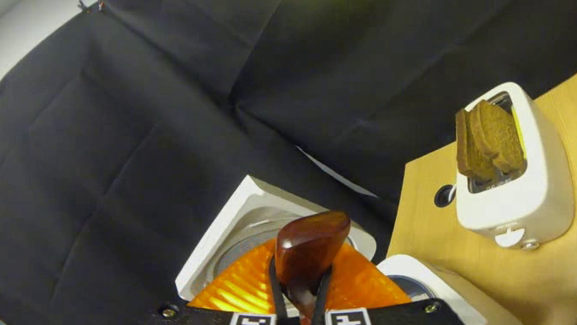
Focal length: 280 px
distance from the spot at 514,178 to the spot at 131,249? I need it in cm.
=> Estimated: 104.2 centimeters.
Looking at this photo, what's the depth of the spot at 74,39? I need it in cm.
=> Its depth is about 75.2 centimeters.
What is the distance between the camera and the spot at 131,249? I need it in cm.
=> 81.5 centimeters, roughly.
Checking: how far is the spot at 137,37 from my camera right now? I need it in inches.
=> The depth is 28.7 inches.
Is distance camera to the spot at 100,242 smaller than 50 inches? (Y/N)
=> Y
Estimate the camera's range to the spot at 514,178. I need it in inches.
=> Approximately 9.5 inches.
